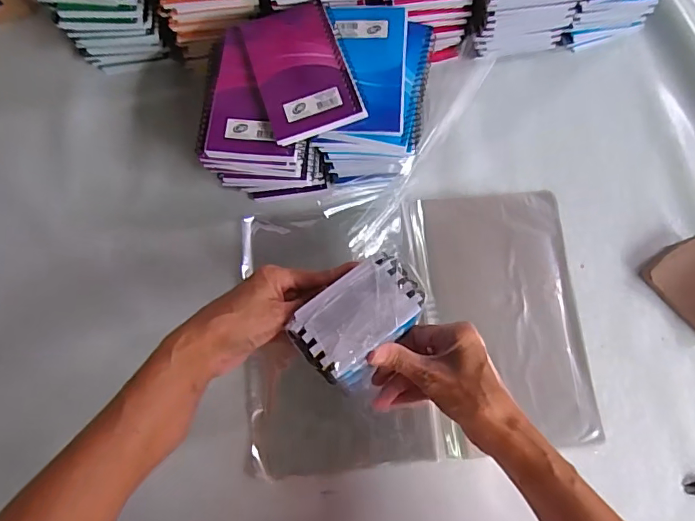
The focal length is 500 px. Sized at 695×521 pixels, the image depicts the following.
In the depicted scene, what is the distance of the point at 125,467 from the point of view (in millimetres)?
298

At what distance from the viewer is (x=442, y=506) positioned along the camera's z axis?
441 millimetres

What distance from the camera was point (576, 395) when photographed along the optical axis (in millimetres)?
470

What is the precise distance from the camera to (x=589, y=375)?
1.556 feet

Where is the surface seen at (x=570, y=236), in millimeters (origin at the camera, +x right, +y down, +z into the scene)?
(238, -25, 524)

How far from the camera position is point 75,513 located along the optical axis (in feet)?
0.89

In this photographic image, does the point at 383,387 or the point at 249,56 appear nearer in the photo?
the point at 383,387

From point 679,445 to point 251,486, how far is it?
0.40 meters

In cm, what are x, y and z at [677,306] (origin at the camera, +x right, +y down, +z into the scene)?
(32.1, 4.5, 47.7)

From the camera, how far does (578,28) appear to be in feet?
1.84

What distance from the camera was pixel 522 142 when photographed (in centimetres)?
55.3

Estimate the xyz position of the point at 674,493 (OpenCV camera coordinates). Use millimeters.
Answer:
(298, 212, 442)

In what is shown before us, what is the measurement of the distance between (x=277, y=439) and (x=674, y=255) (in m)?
0.43

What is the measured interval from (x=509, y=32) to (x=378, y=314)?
1.189ft

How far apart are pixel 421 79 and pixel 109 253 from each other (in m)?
0.37

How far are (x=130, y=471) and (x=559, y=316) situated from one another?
15.66 inches

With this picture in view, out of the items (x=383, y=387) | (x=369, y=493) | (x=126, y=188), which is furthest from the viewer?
(x=126, y=188)

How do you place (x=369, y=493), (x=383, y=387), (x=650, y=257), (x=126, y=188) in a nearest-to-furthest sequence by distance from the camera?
(x=383, y=387) → (x=369, y=493) → (x=650, y=257) → (x=126, y=188)

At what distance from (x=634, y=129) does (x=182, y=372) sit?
0.53m

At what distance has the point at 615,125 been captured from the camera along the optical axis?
55.9 cm

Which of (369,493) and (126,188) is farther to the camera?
(126,188)

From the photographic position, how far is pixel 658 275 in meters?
0.48

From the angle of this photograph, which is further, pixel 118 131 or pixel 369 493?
pixel 118 131
